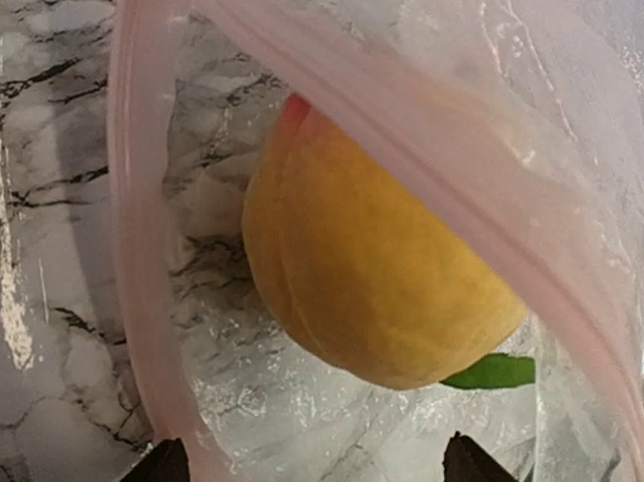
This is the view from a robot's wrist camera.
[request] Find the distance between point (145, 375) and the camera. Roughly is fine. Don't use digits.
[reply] four inches
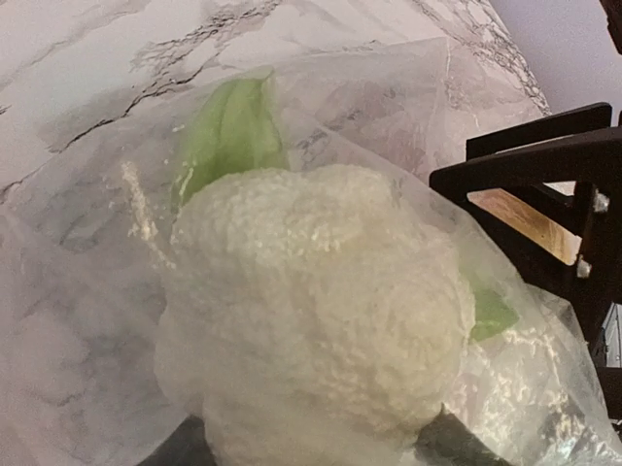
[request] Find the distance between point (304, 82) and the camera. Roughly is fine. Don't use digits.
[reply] seven inches
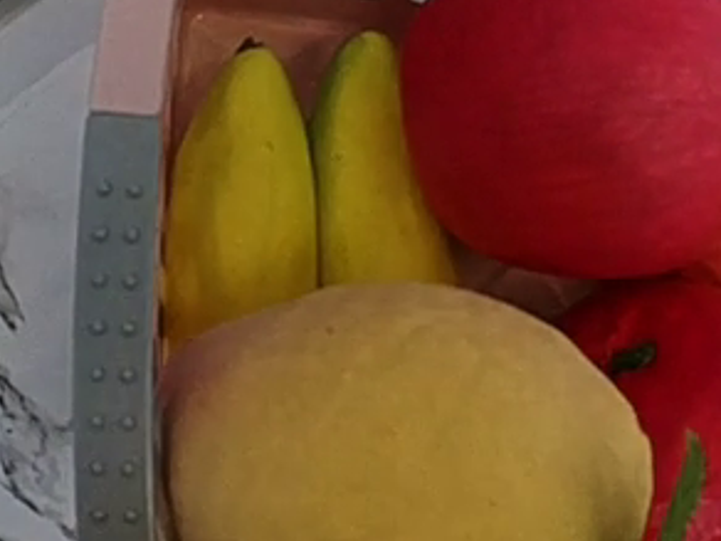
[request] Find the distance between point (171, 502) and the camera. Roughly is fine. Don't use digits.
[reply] four inches
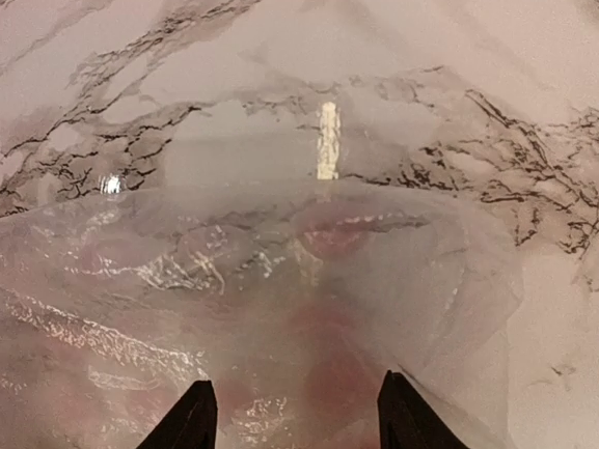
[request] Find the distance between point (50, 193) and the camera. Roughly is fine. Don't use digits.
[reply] six inches
